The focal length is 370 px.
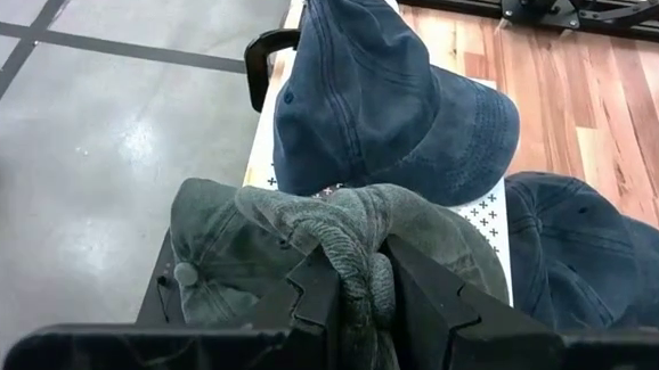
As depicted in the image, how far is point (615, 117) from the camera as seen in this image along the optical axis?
547 mm

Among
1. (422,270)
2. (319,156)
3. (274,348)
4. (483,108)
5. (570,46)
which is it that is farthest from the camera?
(570,46)

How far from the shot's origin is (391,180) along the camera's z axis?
0.984 ft

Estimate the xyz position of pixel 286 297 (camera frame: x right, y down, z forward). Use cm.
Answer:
(-0.8, 2.1, 6.8)

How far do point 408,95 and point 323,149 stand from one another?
8.3cm

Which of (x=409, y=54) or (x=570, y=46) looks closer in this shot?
(x=409, y=54)

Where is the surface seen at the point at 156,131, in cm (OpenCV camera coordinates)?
(-69.6, -21.5, 149.1)

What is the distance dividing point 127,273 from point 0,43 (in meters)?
1.269

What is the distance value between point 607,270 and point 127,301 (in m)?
1.286

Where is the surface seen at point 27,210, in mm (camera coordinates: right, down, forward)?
(-1078, 90, 1312)

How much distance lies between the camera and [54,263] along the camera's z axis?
1.234 metres

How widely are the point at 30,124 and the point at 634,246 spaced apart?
6.205ft

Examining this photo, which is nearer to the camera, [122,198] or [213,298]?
[213,298]

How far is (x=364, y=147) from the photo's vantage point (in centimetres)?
26.6

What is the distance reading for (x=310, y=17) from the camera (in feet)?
0.823

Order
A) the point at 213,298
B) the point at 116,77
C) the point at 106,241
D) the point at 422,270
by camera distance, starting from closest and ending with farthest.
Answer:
the point at 422,270 → the point at 213,298 → the point at 106,241 → the point at 116,77

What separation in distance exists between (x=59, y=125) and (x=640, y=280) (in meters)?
1.814

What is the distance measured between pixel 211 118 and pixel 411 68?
1373mm

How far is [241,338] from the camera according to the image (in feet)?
0.113

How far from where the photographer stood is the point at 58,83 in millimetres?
1563

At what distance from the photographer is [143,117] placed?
151.7 centimetres

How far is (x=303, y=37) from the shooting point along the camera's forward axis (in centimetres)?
24.9

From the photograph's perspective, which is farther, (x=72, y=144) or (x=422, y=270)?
(x=72, y=144)
